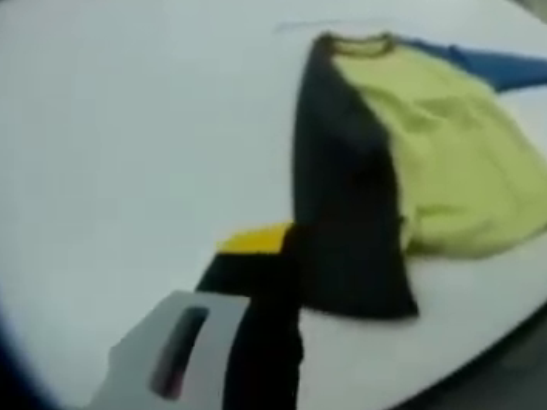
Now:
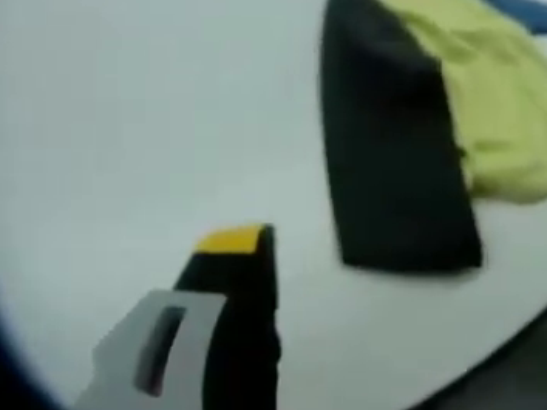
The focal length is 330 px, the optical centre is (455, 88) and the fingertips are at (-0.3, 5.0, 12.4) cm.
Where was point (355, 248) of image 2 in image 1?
[317, 296]
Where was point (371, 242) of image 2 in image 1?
[328, 292]
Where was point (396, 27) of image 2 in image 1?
[357, 104]
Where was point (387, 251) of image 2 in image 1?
[340, 300]
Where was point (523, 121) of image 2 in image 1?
[481, 183]
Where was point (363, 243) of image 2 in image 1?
[324, 292]
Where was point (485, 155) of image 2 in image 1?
[435, 218]
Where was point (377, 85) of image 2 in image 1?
[337, 161]
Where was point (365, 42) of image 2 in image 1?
[327, 121]
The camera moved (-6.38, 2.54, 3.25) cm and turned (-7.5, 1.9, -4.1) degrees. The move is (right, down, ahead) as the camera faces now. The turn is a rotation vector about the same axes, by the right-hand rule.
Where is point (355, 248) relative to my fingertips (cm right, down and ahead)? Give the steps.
Same point in image 1: (317, 296)
Lens distortion: too large to triangulate
Depth ≈ 18.6 cm
Right of the camera ≈ -6.3 cm
Down from the camera ≈ 10.2 cm
From the fingertips = (right, down, depth) - fingertips = (-6.3, 10.2, 18.6) - (-0.3, 5.0, 12.4) = (-6.0, 5.2, 6.2) cm
If I closed now, would that point be between the fingertips? no
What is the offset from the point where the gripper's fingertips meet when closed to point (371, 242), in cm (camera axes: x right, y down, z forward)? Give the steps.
Same point in image 1: (328, 292)
Lens distortion: too large to triangulate
Depth ≈ 19.0 cm
Right of the camera ≈ -5.4 cm
Down from the camera ≈ 9.8 cm
From the fingertips = (right, down, depth) - fingertips = (-5.4, 9.8, 19.0) - (-0.3, 5.0, 12.4) = (-5.1, 4.8, 6.6) cm
If I closed now, would that point be between the fingertips? no
